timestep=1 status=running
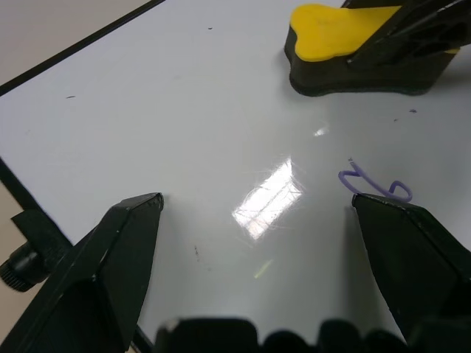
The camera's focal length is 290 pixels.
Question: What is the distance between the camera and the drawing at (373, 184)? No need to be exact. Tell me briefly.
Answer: The depth at the drawing at (373, 184) is 0.12 m.

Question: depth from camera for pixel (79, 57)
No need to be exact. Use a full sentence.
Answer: The estimated depth of pixel (79, 57) from the camera is 0.14 m.

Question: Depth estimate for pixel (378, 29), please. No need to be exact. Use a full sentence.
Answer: From where the picture was taken, pixel (378, 29) is about 0.11 m away.

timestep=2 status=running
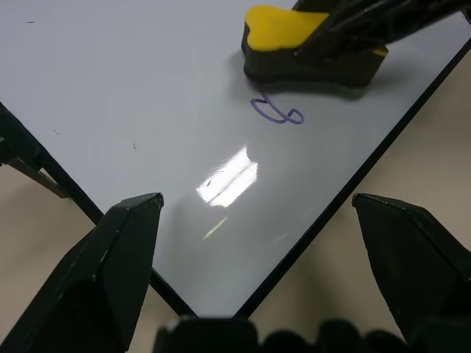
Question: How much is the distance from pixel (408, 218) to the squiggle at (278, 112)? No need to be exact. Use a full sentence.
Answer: The straight-line distance between pixel (408, 218) and the squiggle at (278, 112) is 0.09 m.

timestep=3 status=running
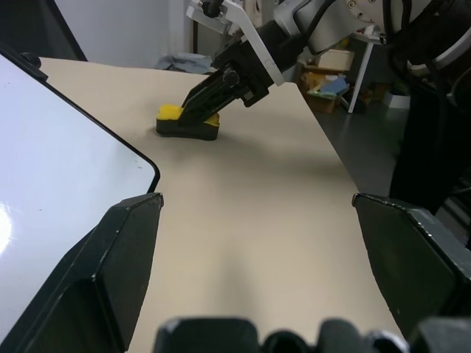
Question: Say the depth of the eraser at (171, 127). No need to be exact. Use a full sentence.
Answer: In camera coordinates, the eraser at (171, 127) has a depth of 0.32 m.

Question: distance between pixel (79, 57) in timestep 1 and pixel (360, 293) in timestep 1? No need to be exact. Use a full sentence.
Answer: Taking depth into account, pixel (79, 57) in timestep 1 and pixel (360, 293) in timestep 1 are 0.16 m apart.

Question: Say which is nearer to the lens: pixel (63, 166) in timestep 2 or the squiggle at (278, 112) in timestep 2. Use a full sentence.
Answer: Comparing pixel (63, 166) in timestep 2 with the squiggle at (278, 112) in timestep 2, the nearer to the camera is pixel (63, 166) in timestep 2.

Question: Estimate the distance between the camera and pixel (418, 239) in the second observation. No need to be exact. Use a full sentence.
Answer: The camera sees pixel (418, 239) in the second observation at a depth of 0.07 m.

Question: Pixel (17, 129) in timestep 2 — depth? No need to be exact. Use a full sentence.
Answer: Looking through the camera, pixel (17, 129) in timestep 2 is about 0.12 m away.

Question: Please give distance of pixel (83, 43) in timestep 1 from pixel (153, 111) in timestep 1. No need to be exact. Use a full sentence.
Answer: Between pixel (83, 43) in timestep 1 and pixel (153, 111) in timestep 1, the distance is 0.06 m.

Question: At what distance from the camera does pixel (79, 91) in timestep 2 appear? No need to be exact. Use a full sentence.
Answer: The camera is separated from pixel (79, 91) in timestep 2 by 0.14 m.

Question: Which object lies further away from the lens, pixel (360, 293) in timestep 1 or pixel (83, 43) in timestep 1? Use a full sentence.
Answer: In terms of distance to the camera, between pixel (360, 293) in timestep 1 and pixel (83, 43) in timestep 1 the larger belongs to pixel (83, 43) in timestep 1.

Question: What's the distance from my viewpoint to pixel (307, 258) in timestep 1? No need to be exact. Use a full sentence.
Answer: The camera sees pixel (307, 258) in timestep 1 at a depth of 0.10 m.

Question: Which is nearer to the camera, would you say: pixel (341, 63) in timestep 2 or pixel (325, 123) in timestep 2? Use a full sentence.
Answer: When pixel (341, 63) in timestep 2 and pixel (325, 123) in timestep 2 are compared by distance to the camera, the closer is pixel (341, 63) in timestep 2.

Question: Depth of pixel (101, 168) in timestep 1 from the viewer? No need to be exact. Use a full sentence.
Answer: Measured from the camera, pixel (101, 168) in timestep 1 is 0.11 m away.

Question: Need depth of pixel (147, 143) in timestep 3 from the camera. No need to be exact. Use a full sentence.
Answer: The distance between the lens and pixel (147, 143) in timestep 3 is 0.31 m.

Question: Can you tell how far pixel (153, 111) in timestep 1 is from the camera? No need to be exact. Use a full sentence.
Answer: Pixel (153, 111) in timestep 1 appears at a camera distance of 0.13 m.

